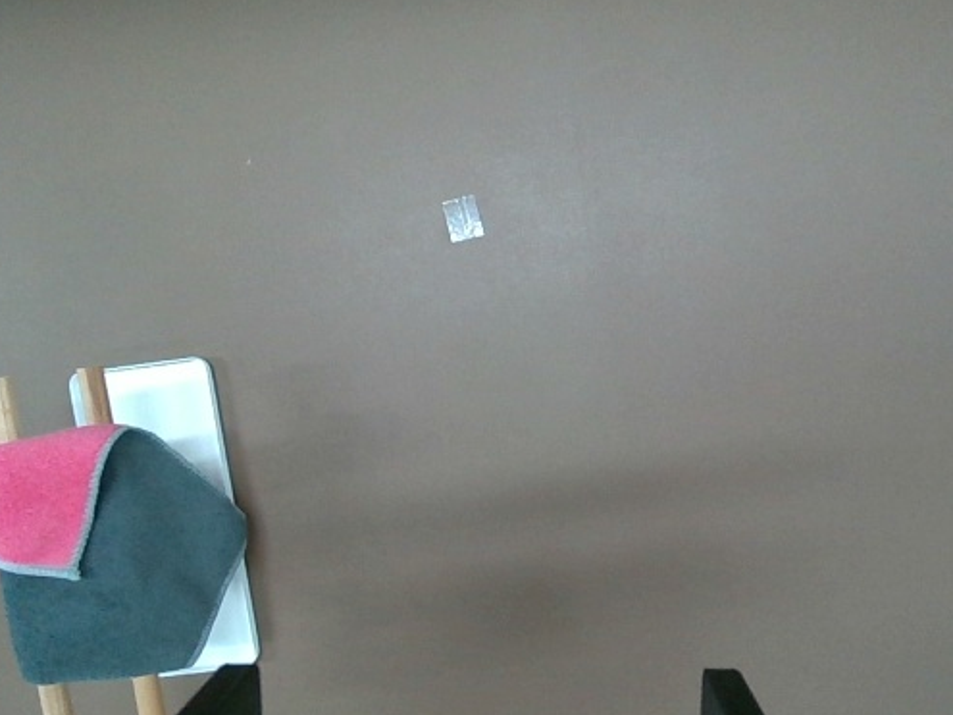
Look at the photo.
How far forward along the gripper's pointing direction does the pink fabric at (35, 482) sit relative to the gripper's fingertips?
0.263 metres
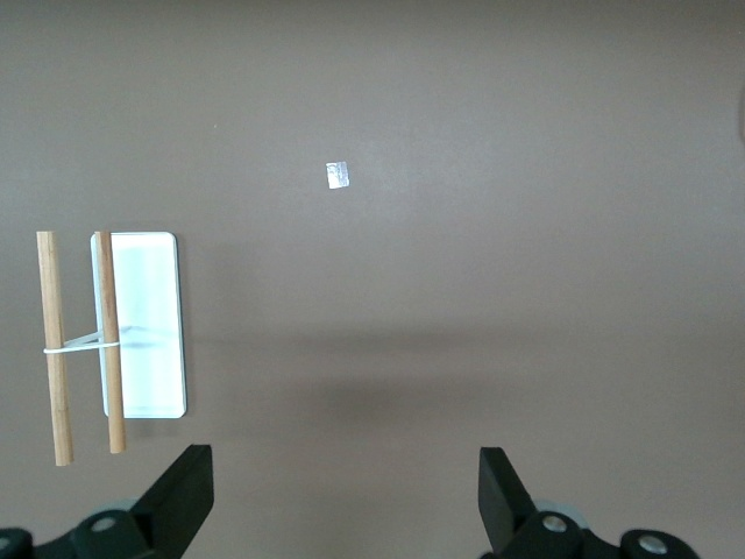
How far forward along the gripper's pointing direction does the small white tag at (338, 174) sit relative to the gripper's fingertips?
0.404 metres
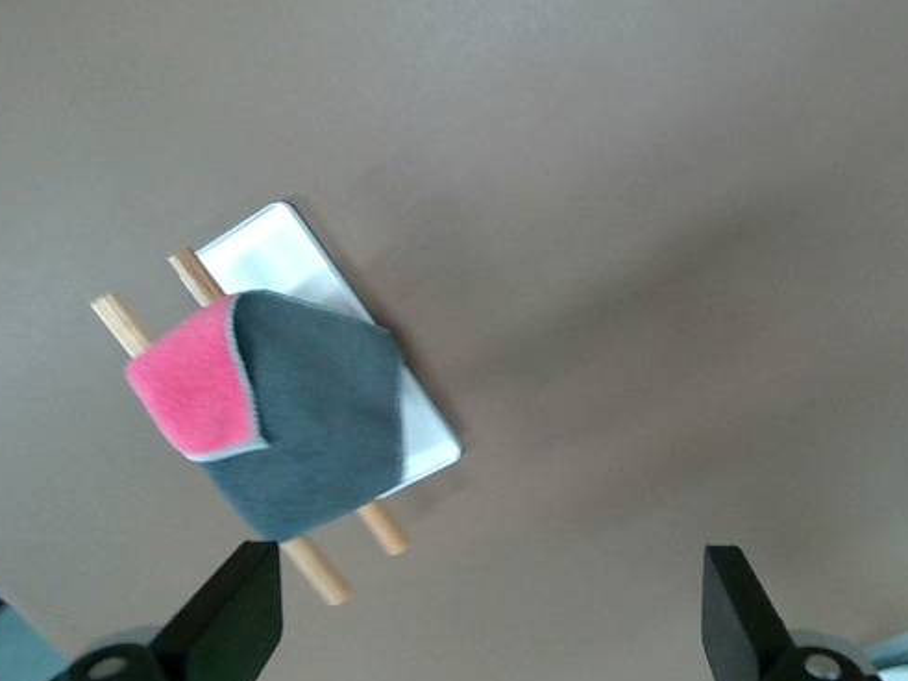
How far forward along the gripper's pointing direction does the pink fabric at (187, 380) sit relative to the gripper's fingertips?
0.246 metres
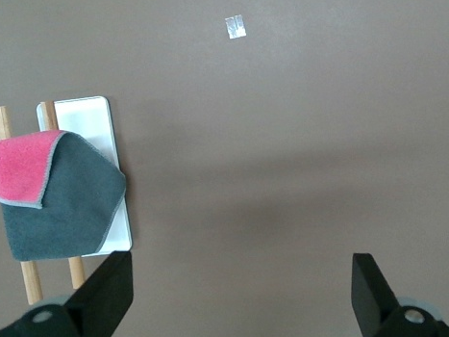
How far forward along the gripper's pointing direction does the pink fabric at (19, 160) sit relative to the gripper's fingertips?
0.259 metres
